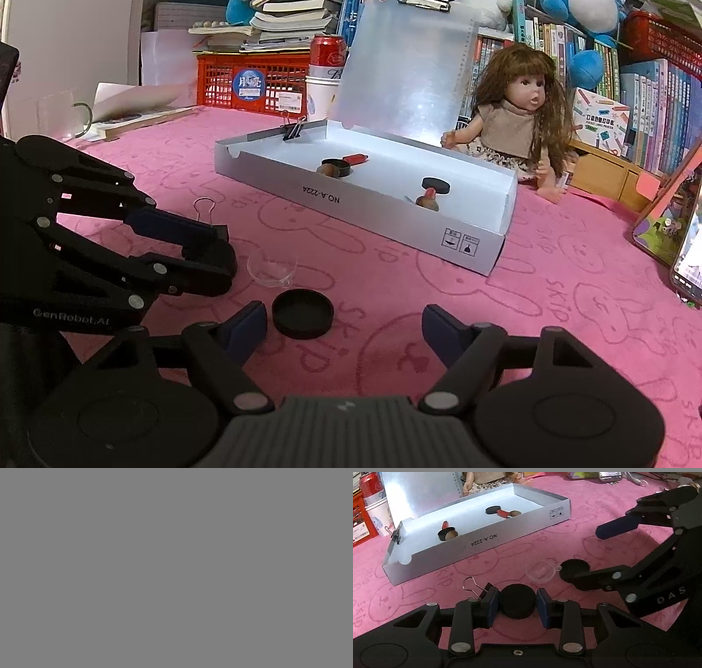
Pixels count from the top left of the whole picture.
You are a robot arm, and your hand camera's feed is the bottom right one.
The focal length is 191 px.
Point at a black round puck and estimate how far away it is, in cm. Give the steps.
Pixel: (517, 598)
Opposite edges: (516, 619), (518, 583)
Size in pixels = √((518 − 516)² + (619 − 583)²) = 36 px
Physical size ≈ 3.2 cm
Depth = focal length × physical size ÷ size in pixels = 191 × 3.2 ÷ 36 = 17.0 cm
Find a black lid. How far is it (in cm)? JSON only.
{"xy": [574, 568], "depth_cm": 20.0}
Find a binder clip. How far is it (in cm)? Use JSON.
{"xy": [474, 587], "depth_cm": 20.9}
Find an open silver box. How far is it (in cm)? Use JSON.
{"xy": [478, 541], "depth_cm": 26.0}
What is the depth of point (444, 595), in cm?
20.3
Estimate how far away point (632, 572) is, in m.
0.120
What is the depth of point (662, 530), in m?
0.238
